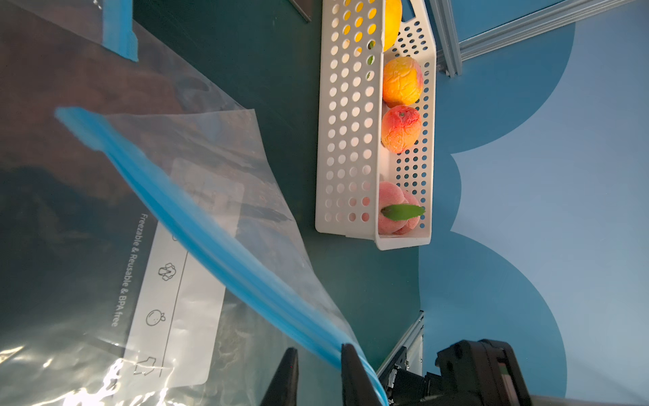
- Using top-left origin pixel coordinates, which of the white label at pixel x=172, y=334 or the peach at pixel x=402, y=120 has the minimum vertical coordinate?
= the peach
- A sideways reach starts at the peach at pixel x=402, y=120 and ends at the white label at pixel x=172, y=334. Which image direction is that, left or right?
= left
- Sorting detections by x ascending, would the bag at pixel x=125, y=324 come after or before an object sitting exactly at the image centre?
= before
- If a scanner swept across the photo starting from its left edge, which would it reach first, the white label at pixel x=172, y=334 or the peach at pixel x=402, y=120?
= the white label
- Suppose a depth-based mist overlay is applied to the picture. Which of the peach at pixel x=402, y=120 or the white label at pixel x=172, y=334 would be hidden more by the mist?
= the peach
